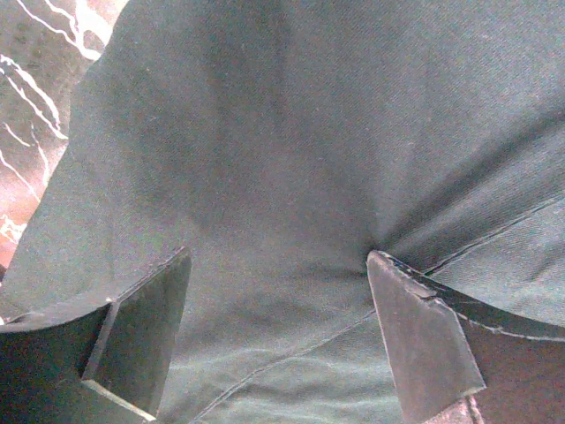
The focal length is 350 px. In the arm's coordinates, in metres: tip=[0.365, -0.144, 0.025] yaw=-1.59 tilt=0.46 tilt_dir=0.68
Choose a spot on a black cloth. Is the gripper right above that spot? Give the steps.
Black cloth: at (283, 139)
Where the gripper would land: (282, 253)
Offset right in the picture ~ -0.002 m
Offset up in the picture ~ 0.051 m
Picture right, in the arm's axes = (cos(yaw), sin(yaw)) = (cos(-1.59), sin(-1.59)) = (-0.019, -1.000)
Picture up, in the arm's axes = (-sin(yaw), cos(yaw)) = (1.000, -0.019)
Move = offset right * picture right + offset up * picture up = -0.002 * (-0.019, -1.000) + 0.051 * (1.000, -0.019) = (0.051, 0.001) m
New position = tip + move = (0.365, -0.144) + (0.051, 0.001) = (0.416, -0.143) m
Length of the move = sqrt(0.051**2 + 0.001**2) = 0.051 m
Lined up (within 0.02 m)? 0.051 >= 0.02, so no
